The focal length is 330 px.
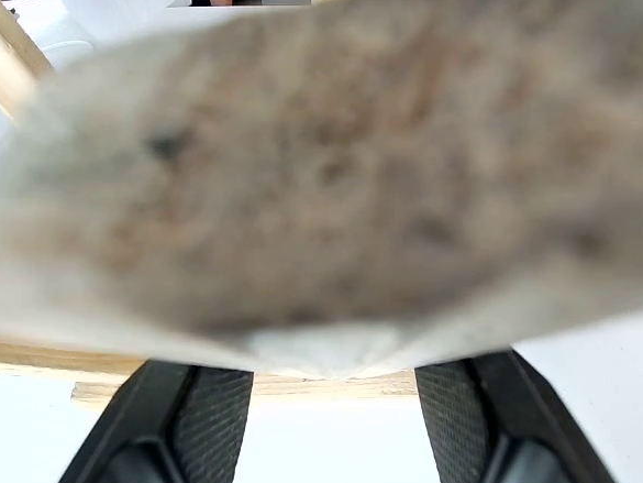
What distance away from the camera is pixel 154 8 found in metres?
0.645

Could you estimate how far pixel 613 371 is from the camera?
7.86 inches

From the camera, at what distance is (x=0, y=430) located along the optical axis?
232 millimetres

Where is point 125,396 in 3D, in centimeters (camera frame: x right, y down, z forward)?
(-3.5, 2.8, 5.8)

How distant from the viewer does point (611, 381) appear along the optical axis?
196 millimetres

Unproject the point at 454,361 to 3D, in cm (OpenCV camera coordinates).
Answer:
(2.6, 2.4, 6.5)

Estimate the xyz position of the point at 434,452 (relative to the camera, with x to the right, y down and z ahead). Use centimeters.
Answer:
(2.5, 4.7, 7.2)

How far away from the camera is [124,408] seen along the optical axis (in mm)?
57

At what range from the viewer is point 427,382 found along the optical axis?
7.2 cm

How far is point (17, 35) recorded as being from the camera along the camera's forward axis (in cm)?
14.6

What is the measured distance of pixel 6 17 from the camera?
0.144m

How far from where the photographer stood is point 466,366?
62 millimetres
